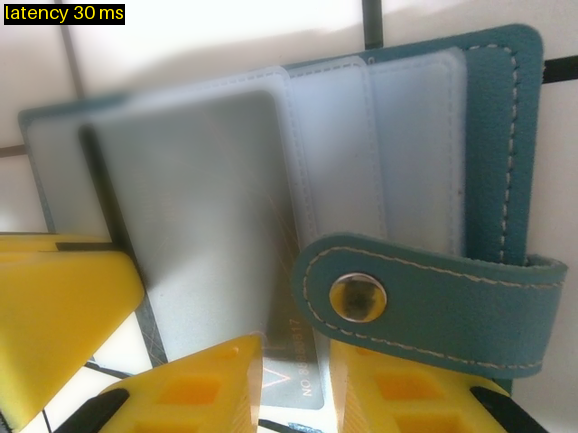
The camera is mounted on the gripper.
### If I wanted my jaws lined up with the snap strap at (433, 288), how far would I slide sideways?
Measured left/right from the fingertips, the snap strap at (433, 288) sits 0.8 inches right.

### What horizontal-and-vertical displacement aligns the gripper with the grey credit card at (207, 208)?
In the wrist camera view, aligning the jaws with the grey credit card at (207, 208) takes a move of 0.9 inches left and 1.4 inches up.

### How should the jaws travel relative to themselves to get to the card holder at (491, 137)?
Reaching the card holder at (491, 137) means the fingers travel 1.3 inches right, 2.3 inches up and 0.2 inches back.

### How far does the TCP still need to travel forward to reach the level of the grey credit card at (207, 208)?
In the gripper's forward direction, the gap from the tips to the grey credit card at (207, 208) measures 0.5 inches.

